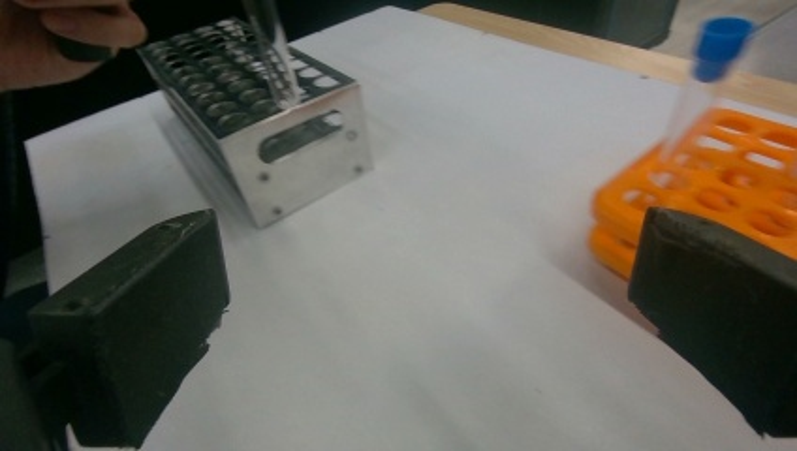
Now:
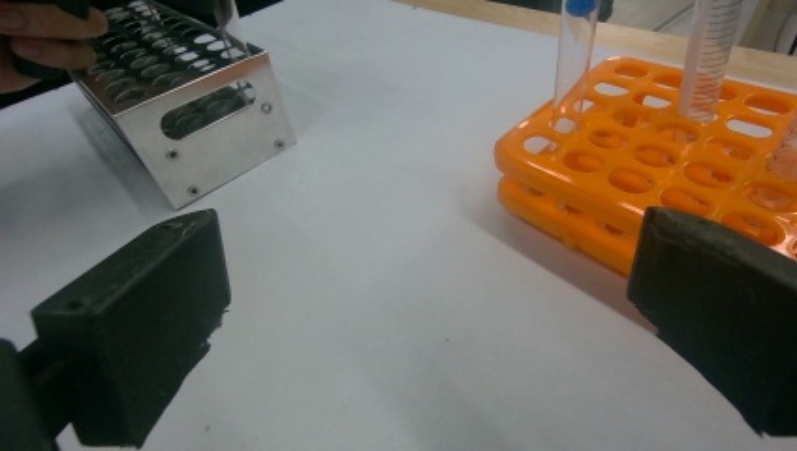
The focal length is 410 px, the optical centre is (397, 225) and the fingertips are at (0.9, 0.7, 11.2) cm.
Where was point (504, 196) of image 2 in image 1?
[594, 245]
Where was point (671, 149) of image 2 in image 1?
[785, 214]
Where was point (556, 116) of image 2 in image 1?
[656, 169]
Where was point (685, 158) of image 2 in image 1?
out of view
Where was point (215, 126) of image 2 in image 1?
[304, 151]
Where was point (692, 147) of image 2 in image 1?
out of view
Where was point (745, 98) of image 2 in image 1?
out of view
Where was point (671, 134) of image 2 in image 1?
[784, 198]
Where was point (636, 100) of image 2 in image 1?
[742, 157]
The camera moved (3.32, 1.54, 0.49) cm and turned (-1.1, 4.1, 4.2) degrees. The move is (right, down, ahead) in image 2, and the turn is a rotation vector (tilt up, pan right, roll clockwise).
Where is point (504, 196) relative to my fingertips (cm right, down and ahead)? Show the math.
In image 1: (594, 245)
Lens distortion: small
Corrected for the turn = (594, 245) rotated by (1.1, -4.1, -4.2) degrees = (560, 224)
Shift in x = 560 - 504 = 56 px
Pixels from centre = 560 - 397 = 163 px
Depth = (focal length · move right - pixels from centre · move ahead) / shift = (410 · 3.32 - 163 · 0.49) / 56 = (1361.2 - 79.87) / 56 = 1281.33 / 56 = 22.9 cm
Right of the camera = (x - centre x) · depth / focal length = (504 - 397) · 22.9 / 410 = 6.0 cm
Down from the camera = (y - centre y) · depth / focal length = (196 - 225) · 22.9 / 410 = -1.6 cm
Offset = (right, down, depth) - fingertips = (6.0, -1.6, 22.9) - (0.9, 0.7, 11.2) = (5.1, -2.3, 11.7) cm
Is that point where the fingertips would close? no
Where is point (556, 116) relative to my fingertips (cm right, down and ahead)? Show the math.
In image 1: (656, 169)
Lens distortion: small
Corrected for the turn = (656, 169) rotated by (1.1, -4.1, -4.2) degrees = (613, 146)
Shift in x = 613 - 556 = 57 px
Pixels from centre = 613 - 397 = 216 px
Depth = (focal length · move right - pixels from centre · move ahead) / shift = (410 · 3.32 - 216 · 0.49) / 57 = (1361.2 - 105.84) / 57 = 1255.36 / 57 = 22.0 cm
Right of the camera = (x - centre x) · depth / focal length = (556 - 397) · 22.0 / 410 = 8.5 cm
Down from the camera = (y - centre y) · depth / focal length = (116 - 225) · 22.0 / 410 = -5.8 cm
Offset = (right, down, depth) - fingertips = (8.5, -5.8, 22.0) - (0.9, 0.7, 11.2) = (7.6, -6.5, 10.8) cm
Is that point where the fingertips would close? no
